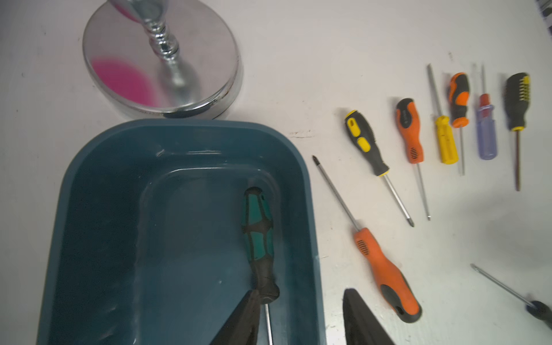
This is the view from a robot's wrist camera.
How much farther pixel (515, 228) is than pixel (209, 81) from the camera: 0.071 m.
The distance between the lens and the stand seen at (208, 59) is 0.219 m.
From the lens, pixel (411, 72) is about 0.309 m away.
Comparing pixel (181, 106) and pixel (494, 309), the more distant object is pixel (494, 309).
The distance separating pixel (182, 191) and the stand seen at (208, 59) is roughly 0.143 m.
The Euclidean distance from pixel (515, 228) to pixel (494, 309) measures 0.121 m.
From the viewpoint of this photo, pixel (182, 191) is 0.198 m away.
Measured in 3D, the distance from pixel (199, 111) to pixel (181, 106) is 0.017 m.
